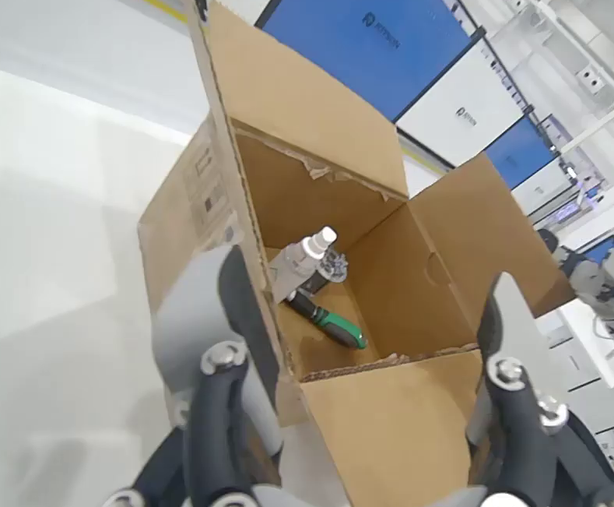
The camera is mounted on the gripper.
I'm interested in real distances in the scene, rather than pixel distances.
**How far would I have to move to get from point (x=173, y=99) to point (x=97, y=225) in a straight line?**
4.8 feet

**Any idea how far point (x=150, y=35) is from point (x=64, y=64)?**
1.9 feet

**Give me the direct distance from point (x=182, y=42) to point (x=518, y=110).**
10.5 feet

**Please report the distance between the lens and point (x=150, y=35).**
6.0 feet

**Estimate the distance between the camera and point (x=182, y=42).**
6.5 feet

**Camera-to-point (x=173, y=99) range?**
5.5 feet

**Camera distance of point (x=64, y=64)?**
4.6 feet

